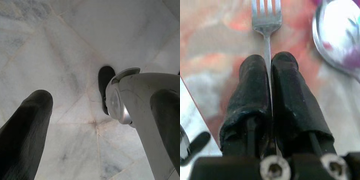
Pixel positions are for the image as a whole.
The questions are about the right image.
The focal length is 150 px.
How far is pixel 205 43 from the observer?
128 mm

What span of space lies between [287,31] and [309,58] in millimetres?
30

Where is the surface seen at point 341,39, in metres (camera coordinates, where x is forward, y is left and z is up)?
(0.102, -0.048, 0.034)

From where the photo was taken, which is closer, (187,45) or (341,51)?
(341,51)

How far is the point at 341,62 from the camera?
3.94 inches

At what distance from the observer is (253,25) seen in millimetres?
128

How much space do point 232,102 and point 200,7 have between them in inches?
5.36

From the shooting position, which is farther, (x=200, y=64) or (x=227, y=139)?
(x=200, y=64)

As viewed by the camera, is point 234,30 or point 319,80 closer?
point 319,80

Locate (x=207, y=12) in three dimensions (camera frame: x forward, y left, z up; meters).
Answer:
(0.146, 0.063, 0.077)

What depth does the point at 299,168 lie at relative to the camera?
0.177 feet

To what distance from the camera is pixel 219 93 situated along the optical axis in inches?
4.06

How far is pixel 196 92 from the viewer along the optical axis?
106 millimetres

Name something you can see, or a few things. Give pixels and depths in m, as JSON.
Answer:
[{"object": "fork", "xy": [266, 20], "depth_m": 0.127}, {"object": "spoon", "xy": [342, 35], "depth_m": 0.102}]

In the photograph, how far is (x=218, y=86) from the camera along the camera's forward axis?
0.347 feet

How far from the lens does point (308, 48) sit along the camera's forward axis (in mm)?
110

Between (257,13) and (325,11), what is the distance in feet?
0.188

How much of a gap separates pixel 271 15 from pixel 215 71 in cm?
6.7
